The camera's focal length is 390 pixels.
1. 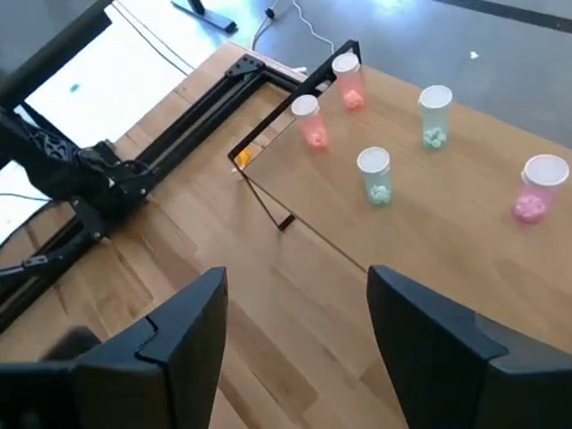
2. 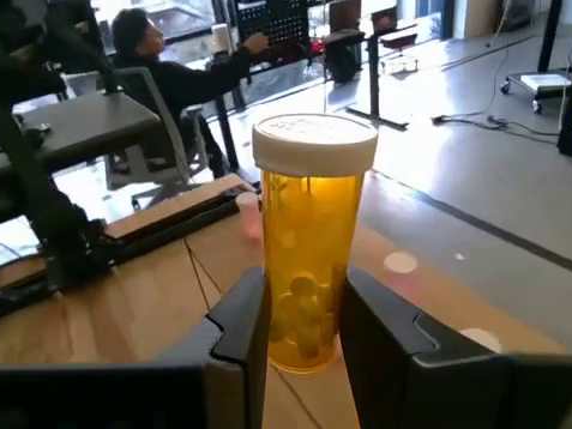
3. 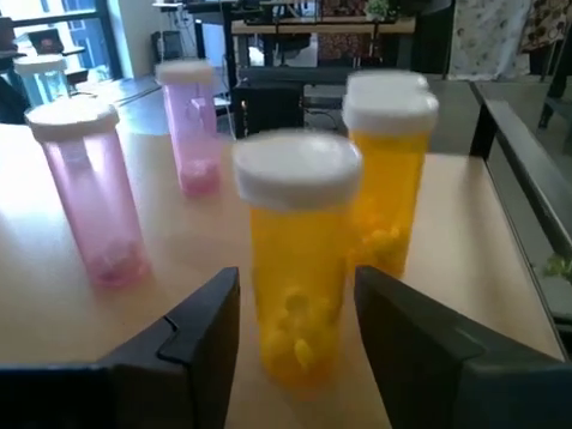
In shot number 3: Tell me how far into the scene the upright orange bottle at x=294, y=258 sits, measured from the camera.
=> 8.3 cm, roughly.
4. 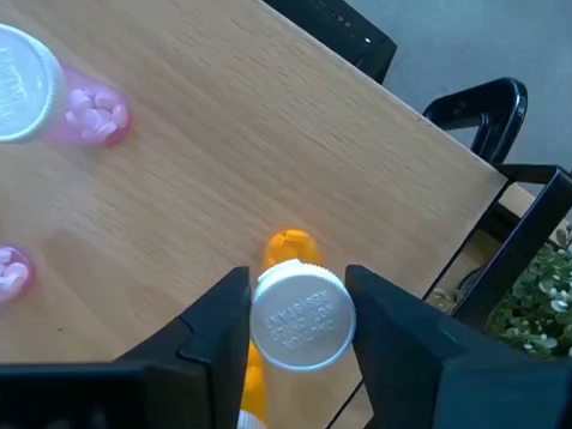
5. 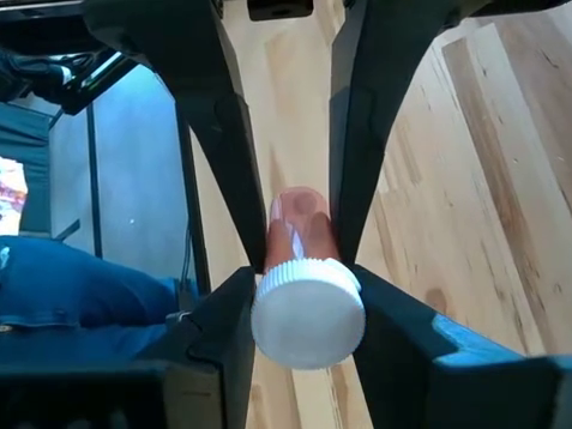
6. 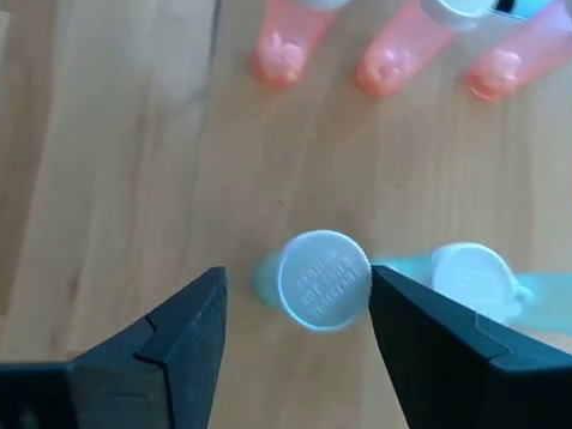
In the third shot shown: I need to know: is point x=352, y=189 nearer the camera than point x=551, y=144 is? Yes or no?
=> yes
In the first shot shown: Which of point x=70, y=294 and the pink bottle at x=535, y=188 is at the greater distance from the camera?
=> Point x=70, y=294 is further.
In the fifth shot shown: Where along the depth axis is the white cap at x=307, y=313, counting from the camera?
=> I'd estimate 8.6 cm.
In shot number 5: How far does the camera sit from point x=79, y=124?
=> Approximately 214.4 cm.
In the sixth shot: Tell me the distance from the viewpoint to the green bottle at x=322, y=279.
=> Roughly 10.2 cm from the viewpoint.
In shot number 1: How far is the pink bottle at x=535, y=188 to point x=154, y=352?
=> About 30.8 cm apart.
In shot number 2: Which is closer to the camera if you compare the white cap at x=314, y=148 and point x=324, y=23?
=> Going with the white cap at x=314, y=148.
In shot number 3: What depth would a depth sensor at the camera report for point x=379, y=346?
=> It's roughly 9.0 cm from the lens.
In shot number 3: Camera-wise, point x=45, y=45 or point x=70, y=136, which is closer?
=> Point x=70, y=136 is closer to the camera.
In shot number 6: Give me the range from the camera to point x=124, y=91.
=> Somewhere near 30.4 cm.
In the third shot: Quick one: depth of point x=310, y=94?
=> It's 307.6 cm away.
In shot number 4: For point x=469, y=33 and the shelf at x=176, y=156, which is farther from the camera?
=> That would be point x=469, y=33.
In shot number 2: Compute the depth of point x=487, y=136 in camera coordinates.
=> 289.1 cm from the camera.
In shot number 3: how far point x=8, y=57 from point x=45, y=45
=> Approximately 29.3 cm.
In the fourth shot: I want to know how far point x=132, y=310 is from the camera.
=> The depth is 15.6 cm.
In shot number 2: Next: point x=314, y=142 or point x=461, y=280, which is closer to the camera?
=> Point x=314, y=142 is closest.
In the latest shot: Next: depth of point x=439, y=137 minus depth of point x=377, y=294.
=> 9.2 cm more distance.
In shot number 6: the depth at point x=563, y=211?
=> Roughly 20.3 cm.
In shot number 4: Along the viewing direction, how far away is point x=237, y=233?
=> About 15.5 cm.
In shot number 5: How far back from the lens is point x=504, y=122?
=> Roughly 32.3 cm from the viewpoint.
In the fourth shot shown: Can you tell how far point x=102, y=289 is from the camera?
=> I'd say 15.4 cm.
